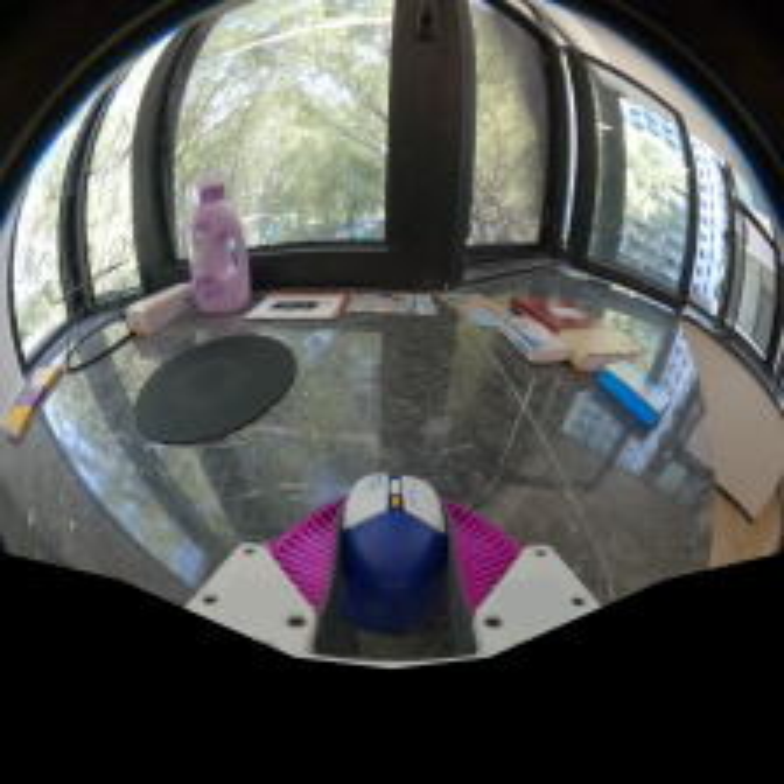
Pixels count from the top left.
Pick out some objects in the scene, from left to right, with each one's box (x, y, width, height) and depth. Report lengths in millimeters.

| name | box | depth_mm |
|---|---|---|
| white box | [126, 284, 70, 52] | 417 |
| black round mat | [136, 336, 162, 108] | 308 |
| purple detergent bottle | [189, 172, 63, 140] | 427 |
| white box | [245, 290, 105, 28] | 512 |
| white box | [500, 315, 70, 49] | 402 |
| red box | [511, 298, 87, 34] | 458 |
| blue box | [598, 360, 70, 67] | 311 |

